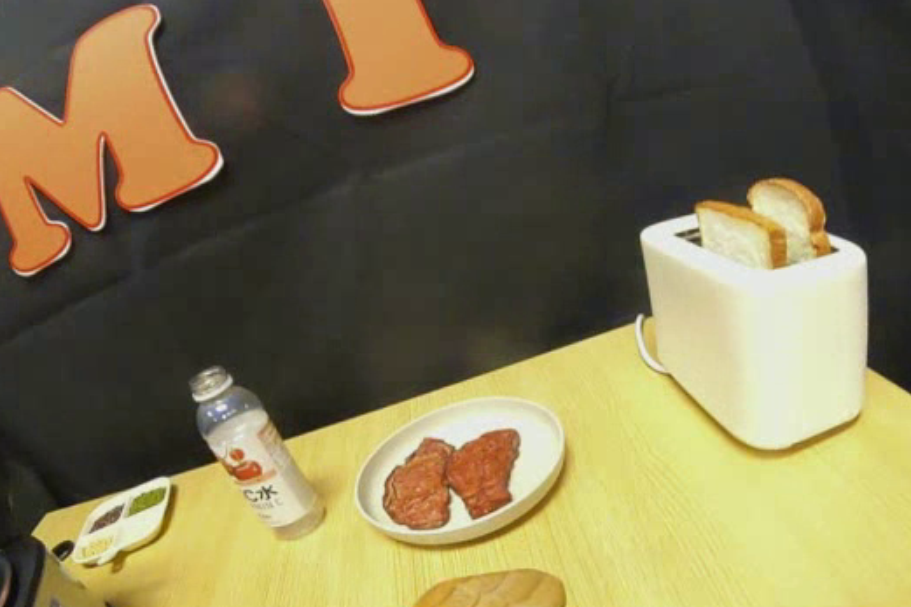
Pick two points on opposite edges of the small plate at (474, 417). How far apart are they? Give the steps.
Real size: about 20.8 cm
Opposite edges: (368, 519), (560, 423)
Size in pixels = sqrt((560 - 368)^2 + (519 - 423)^2) = 215 px
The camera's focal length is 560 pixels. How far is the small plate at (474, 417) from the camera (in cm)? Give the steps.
Depth = focal length * real size / size in pixels = 560 * 20.8 / 215 = 54.2 cm
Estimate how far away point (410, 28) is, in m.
0.532
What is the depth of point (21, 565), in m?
0.308
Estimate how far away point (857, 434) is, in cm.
36.1
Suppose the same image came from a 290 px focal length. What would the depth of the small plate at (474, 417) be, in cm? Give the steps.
Depth = focal length * real size / size in pixels = 290 * 20.8 / 215 = 28.1 cm
